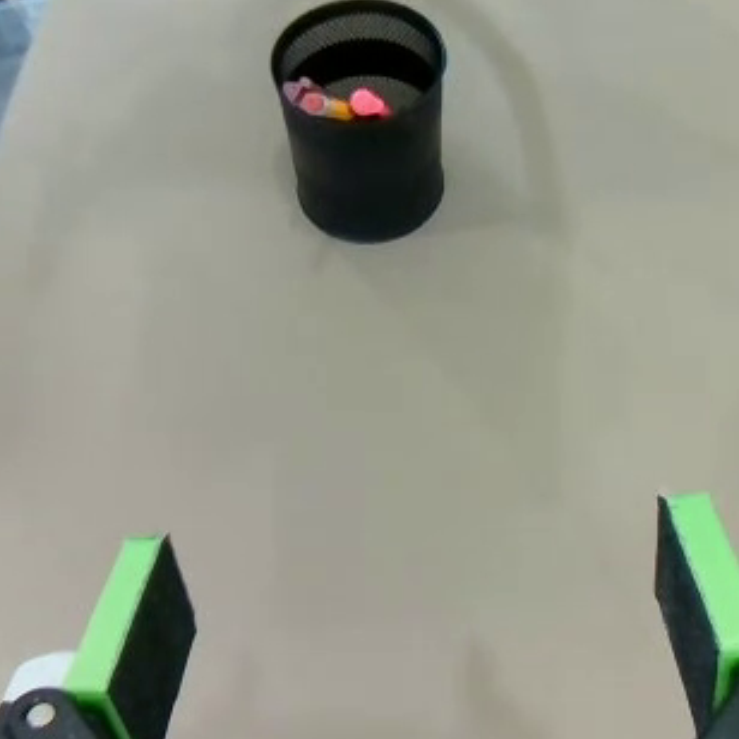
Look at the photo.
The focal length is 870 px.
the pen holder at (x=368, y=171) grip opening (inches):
2.8
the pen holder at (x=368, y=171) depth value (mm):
409
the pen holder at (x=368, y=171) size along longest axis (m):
0.124
